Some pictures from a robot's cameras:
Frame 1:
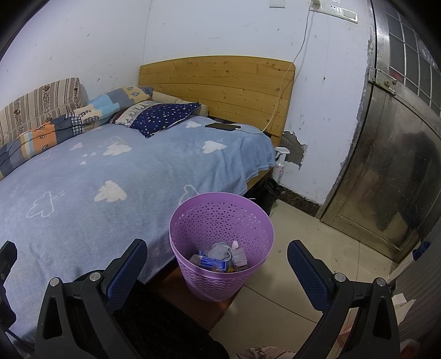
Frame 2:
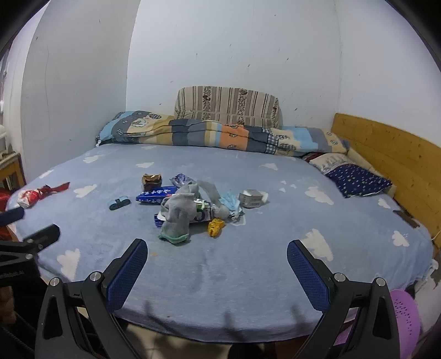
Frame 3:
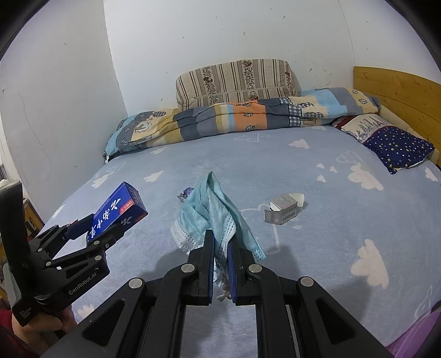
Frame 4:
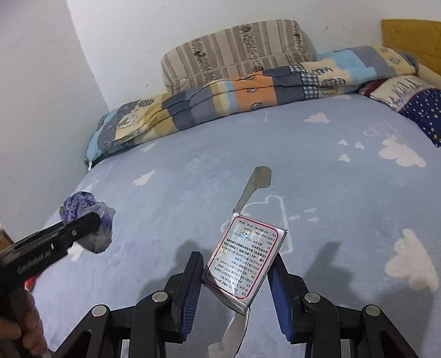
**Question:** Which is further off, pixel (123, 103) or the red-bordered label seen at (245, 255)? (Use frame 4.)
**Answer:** pixel (123, 103)

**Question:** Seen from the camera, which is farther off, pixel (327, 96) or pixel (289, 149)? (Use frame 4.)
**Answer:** pixel (327, 96)

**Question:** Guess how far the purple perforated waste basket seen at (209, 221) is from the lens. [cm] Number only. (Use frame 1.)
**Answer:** 44.0

